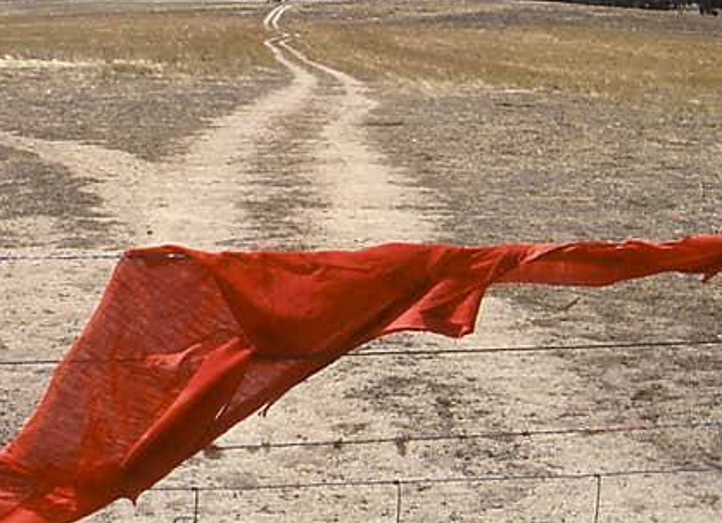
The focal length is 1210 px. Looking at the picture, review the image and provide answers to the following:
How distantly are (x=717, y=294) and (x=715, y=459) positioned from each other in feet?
14.6

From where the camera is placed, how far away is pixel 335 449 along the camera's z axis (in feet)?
25.7

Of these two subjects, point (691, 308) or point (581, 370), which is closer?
point (581, 370)

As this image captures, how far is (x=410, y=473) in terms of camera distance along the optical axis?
752 cm

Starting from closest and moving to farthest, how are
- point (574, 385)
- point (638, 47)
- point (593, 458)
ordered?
point (593, 458), point (574, 385), point (638, 47)

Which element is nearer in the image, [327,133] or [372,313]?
[372,313]

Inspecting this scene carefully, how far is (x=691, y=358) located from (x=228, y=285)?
6.10 m

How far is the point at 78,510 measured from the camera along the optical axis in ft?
15.7

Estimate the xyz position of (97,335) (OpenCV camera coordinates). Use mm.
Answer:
(-1064, 301, 4848)

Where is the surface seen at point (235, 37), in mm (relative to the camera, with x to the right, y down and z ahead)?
(-7641, -13724, 72883)

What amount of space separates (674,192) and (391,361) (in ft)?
32.5

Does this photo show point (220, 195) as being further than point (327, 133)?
No

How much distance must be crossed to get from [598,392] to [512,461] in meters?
1.64

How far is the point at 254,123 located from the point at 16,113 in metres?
5.59

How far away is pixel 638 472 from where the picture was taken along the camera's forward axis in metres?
7.32

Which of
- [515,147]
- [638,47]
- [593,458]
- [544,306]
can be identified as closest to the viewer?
[593,458]

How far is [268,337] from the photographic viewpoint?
497cm

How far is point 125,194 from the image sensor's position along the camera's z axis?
660 inches

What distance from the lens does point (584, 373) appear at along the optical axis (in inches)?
377

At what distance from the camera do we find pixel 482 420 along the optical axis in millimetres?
8433

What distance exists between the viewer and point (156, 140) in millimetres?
22764

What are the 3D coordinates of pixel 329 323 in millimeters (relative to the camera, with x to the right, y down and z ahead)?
(-134, 256, 5036)

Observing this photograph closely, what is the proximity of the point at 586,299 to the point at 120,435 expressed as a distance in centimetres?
770
